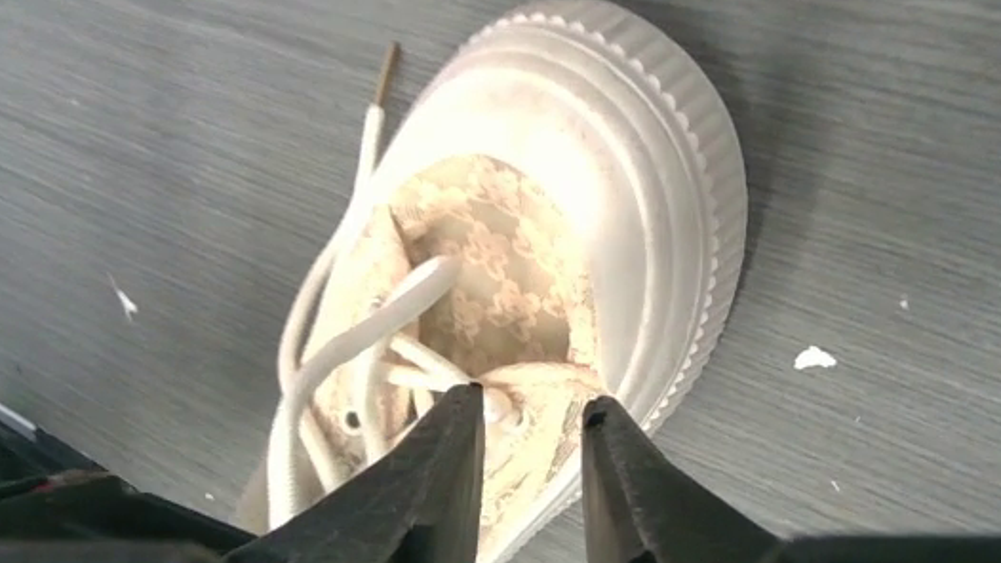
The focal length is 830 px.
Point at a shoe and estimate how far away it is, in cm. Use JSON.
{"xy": [524, 272], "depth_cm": 20.7}
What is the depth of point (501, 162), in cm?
18.0
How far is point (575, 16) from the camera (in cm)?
18.0
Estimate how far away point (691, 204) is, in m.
0.178
